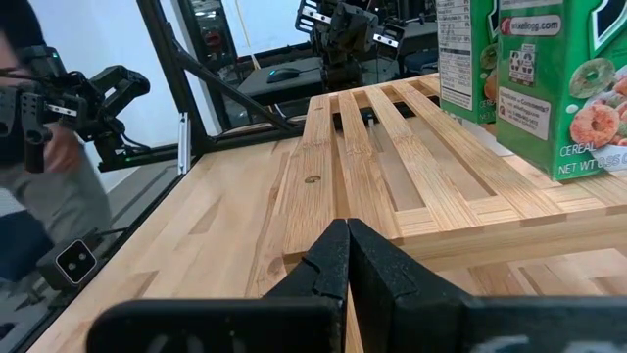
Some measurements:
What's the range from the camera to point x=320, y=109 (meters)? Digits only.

0.291

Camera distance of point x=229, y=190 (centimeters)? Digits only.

57.7

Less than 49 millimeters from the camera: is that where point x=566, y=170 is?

no

